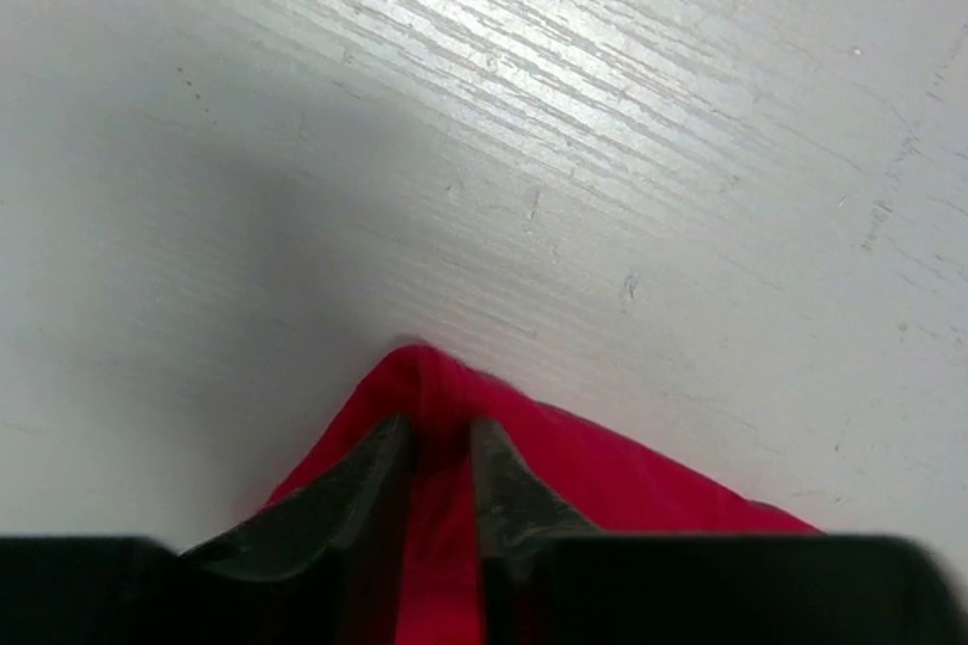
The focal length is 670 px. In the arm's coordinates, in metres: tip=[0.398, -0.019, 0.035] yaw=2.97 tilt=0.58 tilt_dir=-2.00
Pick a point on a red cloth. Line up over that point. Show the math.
Red cloth: at (630, 487)
Where the gripper would land: (434, 415)
Error right in the image: about 0.051 m
Error up in the image: about -0.026 m
Image right, in the arm's axes = (cos(yaw), sin(yaw)) = (cos(2.97), sin(2.97)) = (-0.985, 0.171)
Image up, in the arm's axes = (-sin(yaw), cos(yaw)) = (-0.171, -0.985)
Move = error right * image right + error up * image up = 0.051 * (-0.985, 0.171) + (-0.026) * (-0.171, -0.985) = (-0.046, 0.034) m
Target = tip + move = (0.398, -0.019) + (-0.046, 0.034) = (0.352, 0.015) m
Length of the move = sqrt((-0.046)^2 + 0.034^2) = 0.057 m
Lined up already (within 0.02 m)? 0.057 >= 0.02, so no
